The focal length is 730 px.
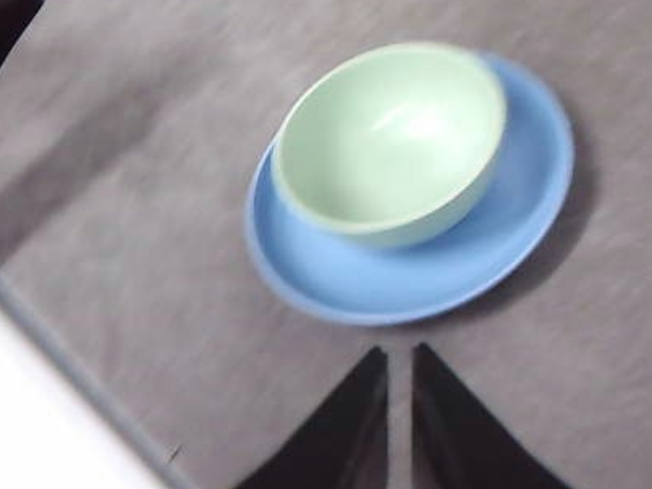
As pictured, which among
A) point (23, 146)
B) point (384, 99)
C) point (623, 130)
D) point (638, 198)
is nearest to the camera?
point (638, 198)

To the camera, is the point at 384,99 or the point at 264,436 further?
the point at 384,99

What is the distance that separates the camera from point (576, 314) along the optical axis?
1.222ft

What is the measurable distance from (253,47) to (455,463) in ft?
1.773

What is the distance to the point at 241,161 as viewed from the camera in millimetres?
522

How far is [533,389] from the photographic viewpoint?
361mm

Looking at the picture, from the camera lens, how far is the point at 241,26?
23.90 inches

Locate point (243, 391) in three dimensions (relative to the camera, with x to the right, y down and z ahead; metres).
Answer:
(-0.045, 0.082, 0.422)

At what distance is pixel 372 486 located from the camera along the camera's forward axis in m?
0.102

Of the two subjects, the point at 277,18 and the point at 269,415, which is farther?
the point at 277,18

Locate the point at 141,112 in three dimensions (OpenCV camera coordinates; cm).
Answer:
(-14.4, -10.4, 58.6)

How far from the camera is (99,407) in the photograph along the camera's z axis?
0.452 metres

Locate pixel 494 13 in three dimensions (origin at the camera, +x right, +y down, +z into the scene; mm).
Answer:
(123, -169, 518)

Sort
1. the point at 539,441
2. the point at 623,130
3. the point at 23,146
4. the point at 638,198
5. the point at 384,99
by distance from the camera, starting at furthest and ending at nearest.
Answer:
the point at 23,146 → the point at 384,99 → the point at 623,130 → the point at 638,198 → the point at 539,441

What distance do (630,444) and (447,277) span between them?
12.7 centimetres

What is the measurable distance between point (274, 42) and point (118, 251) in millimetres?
204

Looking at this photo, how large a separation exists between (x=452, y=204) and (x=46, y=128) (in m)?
0.385

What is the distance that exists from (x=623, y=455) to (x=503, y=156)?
0.183m

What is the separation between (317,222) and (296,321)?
0.068 m

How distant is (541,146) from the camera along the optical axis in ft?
1.383

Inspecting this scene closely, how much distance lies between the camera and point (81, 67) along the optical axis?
64.7cm

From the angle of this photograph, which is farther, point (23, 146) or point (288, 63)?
point (23, 146)

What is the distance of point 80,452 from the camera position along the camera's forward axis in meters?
0.434
